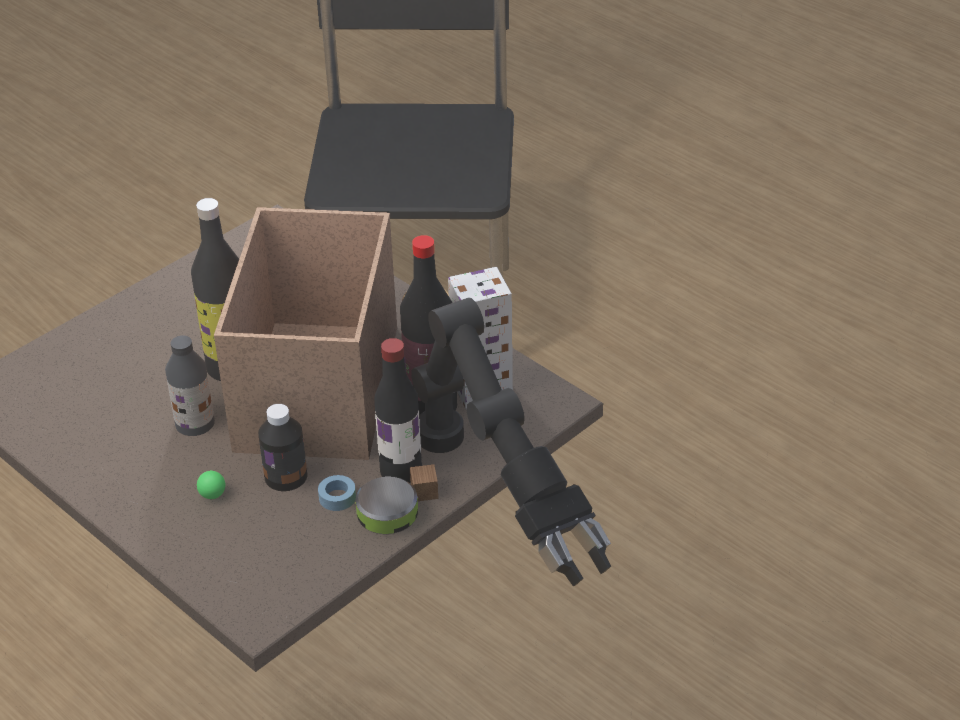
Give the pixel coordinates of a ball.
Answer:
(211, 485)

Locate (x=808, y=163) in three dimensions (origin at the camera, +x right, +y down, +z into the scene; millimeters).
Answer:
(865, -517, 4611)

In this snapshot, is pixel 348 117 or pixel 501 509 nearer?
pixel 501 509

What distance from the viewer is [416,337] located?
8.101ft

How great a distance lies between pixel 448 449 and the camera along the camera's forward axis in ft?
8.245

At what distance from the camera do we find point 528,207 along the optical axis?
4486 millimetres

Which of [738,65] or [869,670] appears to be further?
[738,65]

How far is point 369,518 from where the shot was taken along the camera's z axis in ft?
7.816

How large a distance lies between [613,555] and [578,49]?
1.999m

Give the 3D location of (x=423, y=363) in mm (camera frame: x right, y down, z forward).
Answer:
(-81, 5, 2497)

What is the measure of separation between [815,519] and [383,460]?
1444 millimetres

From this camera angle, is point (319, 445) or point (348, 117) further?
point (348, 117)

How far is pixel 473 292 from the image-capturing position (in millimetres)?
2479

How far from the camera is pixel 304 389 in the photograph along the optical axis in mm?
2436

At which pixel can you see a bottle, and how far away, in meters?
(397, 415), 2.388 meters

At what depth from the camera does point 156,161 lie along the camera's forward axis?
468.3 cm

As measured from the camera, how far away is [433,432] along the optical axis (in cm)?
250.2

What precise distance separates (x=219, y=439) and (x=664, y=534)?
131.6cm

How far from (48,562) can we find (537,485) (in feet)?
5.569
